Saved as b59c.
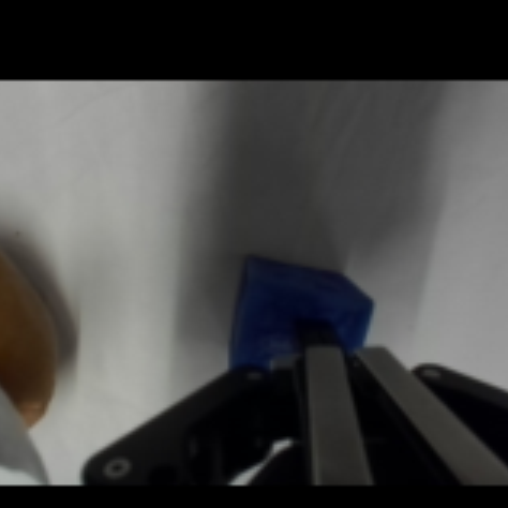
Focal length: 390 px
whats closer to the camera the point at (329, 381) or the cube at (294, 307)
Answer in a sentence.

The point at (329, 381) and the cube at (294, 307) differ in depth, and the closer of them is the point at (329, 381).

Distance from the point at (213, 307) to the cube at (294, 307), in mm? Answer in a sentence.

Taking depth into account, the cube at (294, 307) and the point at (213, 307) are 65 mm apart.

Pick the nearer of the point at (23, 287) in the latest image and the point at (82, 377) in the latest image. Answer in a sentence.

The point at (23, 287) in the latest image and the point at (82, 377) in the latest image differ in depth, and the closer of them is the point at (23, 287) in the latest image.

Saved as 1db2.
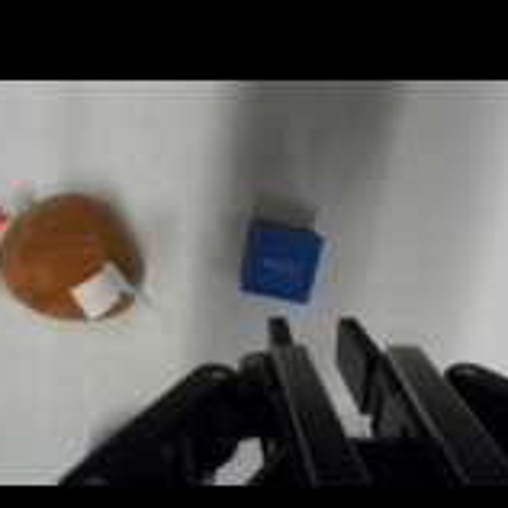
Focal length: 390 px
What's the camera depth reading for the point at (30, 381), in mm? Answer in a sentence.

The point at (30, 381) has a depth from the camera of 358 mm.

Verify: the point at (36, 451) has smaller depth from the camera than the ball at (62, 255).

Nope.

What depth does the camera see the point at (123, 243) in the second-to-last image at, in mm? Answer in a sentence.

As far as I can tell, the point at (123, 243) in the second-to-last image is 206 mm from the camera.

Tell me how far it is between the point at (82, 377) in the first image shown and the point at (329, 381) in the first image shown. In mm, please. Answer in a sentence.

As the crow flies, the point at (82, 377) in the first image shown to the point at (329, 381) in the first image shown is 169 mm.

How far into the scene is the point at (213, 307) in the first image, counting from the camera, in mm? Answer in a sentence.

Measured from the camera, the point at (213, 307) in the first image is 213 mm away.

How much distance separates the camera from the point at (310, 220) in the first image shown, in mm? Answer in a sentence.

The camera is separated from the point at (310, 220) in the first image shown by 210 mm.

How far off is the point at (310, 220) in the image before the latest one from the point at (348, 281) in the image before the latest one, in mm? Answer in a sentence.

Between the point at (348, 281) in the image before the latest one and the point at (310, 220) in the image before the latest one, the distance is 39 mm.

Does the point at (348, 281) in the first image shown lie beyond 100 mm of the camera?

Yep.

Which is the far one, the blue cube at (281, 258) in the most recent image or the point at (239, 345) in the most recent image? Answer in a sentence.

Between the blue cube at (281, 258) in the most recent image and the point at (239, 345) in the most recent image, the one lying at greater depth is the point at (239, 345) in the most recent image.

